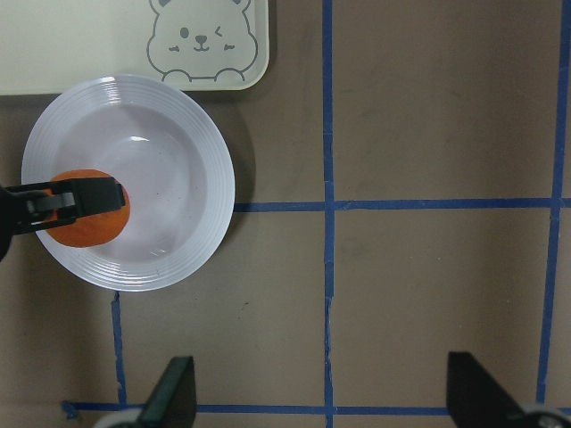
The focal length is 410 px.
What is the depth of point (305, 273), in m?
0.46
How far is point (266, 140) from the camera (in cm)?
44.0
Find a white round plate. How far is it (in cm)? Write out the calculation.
Location: (134, 128)
Opposite edges: (100, 78), (160, 287)
Apparent span = √((160 - 100)² + (287 - 78)²) = 217 px
Real span ≈ 22.0 cm
Depth = focal length · real span / apparent span = 410 · 22.0 / 217 = 41.6 cm
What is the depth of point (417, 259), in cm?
45.0
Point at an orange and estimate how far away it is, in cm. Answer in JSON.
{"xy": [90, 231], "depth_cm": 36.3}
